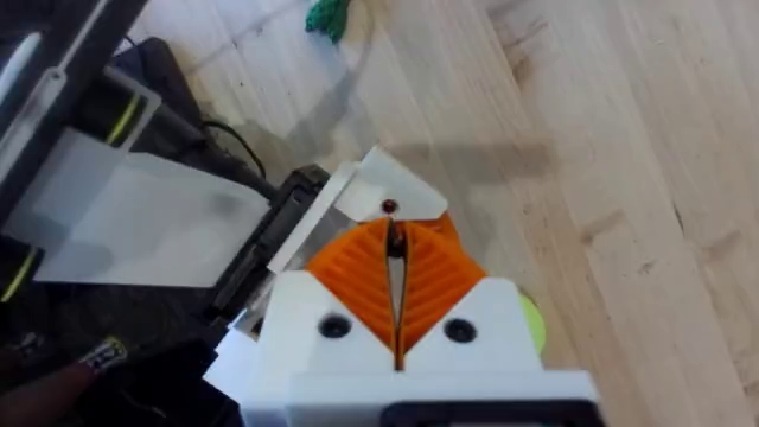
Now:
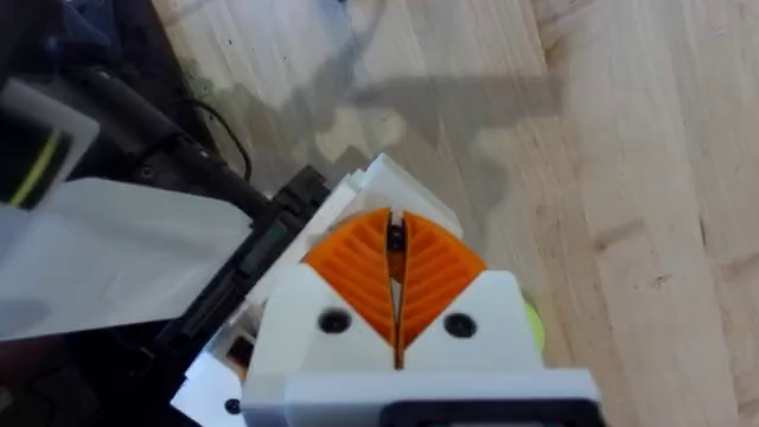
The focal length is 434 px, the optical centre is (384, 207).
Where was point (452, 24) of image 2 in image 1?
[431, 54]
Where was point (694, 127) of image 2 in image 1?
[653, 124]
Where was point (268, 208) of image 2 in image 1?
[281, 191]
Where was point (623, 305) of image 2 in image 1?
[616, 294]
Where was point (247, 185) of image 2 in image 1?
[263, 181]
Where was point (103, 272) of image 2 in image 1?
[159, 230]
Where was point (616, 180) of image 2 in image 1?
[591, 177]
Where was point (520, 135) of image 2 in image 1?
[500, 144]
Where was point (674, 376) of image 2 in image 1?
[676, 361]
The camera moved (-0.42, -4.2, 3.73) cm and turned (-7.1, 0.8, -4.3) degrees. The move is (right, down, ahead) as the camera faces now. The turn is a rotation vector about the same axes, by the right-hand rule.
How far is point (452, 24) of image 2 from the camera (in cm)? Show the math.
Same point in image 1: (431, 54)
Lens distortion: small
Without the rotation = (431, 54) rotated by (7.1, -0.8, 4.3) degrees = (441, -5)
Disparity in y = -5 - 24 = -29 px
Pixels from centre = -5 - 207 = -212 px
Depth = (focal length * move down - pixels from centre * move ahead) / disparity = (434 * (-4.2) - (-212) * 3.73) / (-29) = (-1822.8 - (-790.76)) / (-29) = -1032.04 / (-29) = 35.6 cm
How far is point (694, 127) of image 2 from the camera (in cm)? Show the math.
Same point in image 1: (653, 124)
Lens distortion: small
Without the rotation = (653, 124) rotated by (7.1, -0.8, 4.3) degrees = (660, 89)
Disparity in y = 89 - 127 = -38 px
Pixels from centre = 89 - 207 = -118 px
Depth = (focal length * move down - pixels from centre * move ahead) / disparity = (434 * (-4.2) - (-118) * 3.73) / (-38) = (-1822.8 - (-440.14)) / (-38) = -1382.66 / (-38) = 36.4 cm
